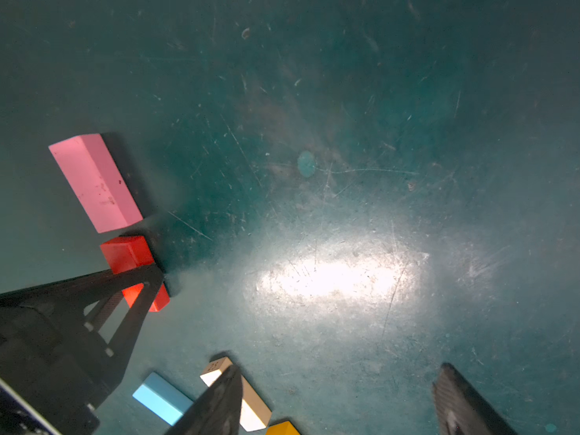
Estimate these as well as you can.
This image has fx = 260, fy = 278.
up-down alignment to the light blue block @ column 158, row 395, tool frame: down 0.169 m
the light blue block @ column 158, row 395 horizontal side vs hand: left
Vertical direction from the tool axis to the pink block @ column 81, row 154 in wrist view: up
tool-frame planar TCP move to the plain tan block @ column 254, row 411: left 0.073 m, down 0.168 m
